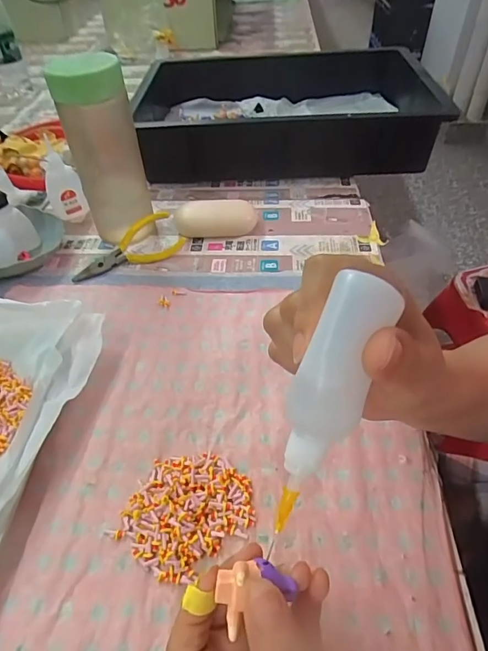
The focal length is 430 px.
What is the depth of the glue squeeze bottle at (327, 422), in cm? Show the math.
Endpoints: (378, 277), (267, 559)
Real size ≈ 11.6 cm
Size in the image = sqrt((378 - 267)^2 + (559 - 277)^2) = 303 px
Depth = focal length * real size / size in the image = 430 * 11.6 / 303 = 16.5 cm
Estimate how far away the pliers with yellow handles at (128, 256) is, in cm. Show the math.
Endpoints: (72, 280), (170, 214)
Real size ≈ 13.2 cm
Size in the image = sqrt((170 - 72)^2 + (280 - 214)^2) = 118 px
Depth = focal length * real size / size in the image = 430 * 13.2 / 118 = 48.1 cm
